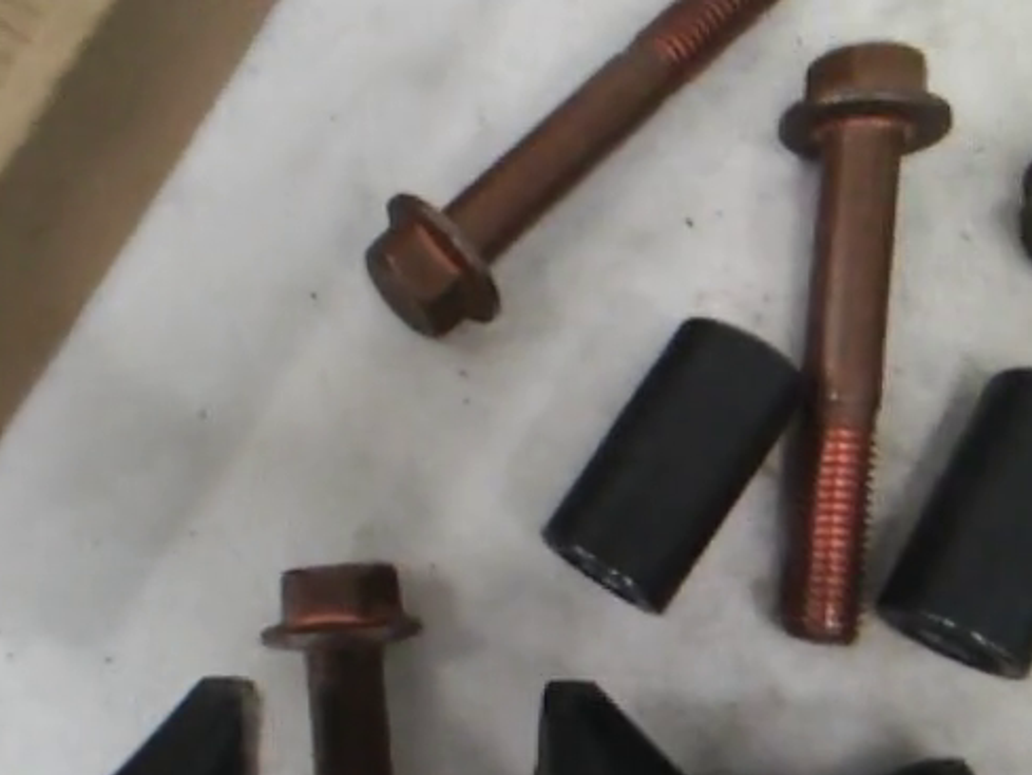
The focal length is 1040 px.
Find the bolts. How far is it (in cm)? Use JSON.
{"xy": [838, 357], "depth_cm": 13.1}
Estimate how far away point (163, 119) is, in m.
0.140
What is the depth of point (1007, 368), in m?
0.139
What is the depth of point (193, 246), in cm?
15.0
